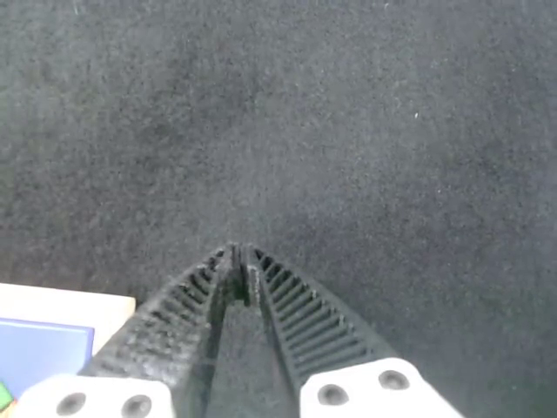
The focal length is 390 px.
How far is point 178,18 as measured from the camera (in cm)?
16.2

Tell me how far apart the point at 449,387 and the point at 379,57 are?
12.9 centimetres

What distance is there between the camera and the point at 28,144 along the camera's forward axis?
0.156 meters

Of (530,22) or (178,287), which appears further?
(530,22)

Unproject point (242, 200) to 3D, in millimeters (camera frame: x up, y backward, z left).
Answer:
(1, -153, 12)

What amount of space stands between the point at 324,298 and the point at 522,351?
96mm

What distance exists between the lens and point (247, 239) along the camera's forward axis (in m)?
0.152

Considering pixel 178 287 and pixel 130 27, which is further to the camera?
pixel 130 27

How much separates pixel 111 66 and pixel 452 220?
5.80 inches

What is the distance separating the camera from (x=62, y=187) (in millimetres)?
154

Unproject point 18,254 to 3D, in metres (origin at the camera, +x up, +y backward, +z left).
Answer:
(-0.020, -0.151, 0.097)

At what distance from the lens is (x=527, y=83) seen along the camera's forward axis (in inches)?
6.23

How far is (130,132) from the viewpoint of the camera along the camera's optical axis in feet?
0.513

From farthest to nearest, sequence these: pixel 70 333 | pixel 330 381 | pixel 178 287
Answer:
pixel 70 333, pixel 178 287, pixel 330 381

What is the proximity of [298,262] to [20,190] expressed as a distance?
0.111 m

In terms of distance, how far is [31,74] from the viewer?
15.9cm

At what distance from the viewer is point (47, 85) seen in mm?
159

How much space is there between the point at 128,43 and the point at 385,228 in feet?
0.414

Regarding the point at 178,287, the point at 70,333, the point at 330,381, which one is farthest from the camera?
the point at 70,333

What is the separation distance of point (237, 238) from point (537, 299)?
11.5 cm

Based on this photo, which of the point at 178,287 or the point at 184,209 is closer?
the point at 178,287

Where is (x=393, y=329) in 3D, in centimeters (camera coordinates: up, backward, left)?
(-4.7, -14.8, -4.5)

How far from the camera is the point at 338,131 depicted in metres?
0.156
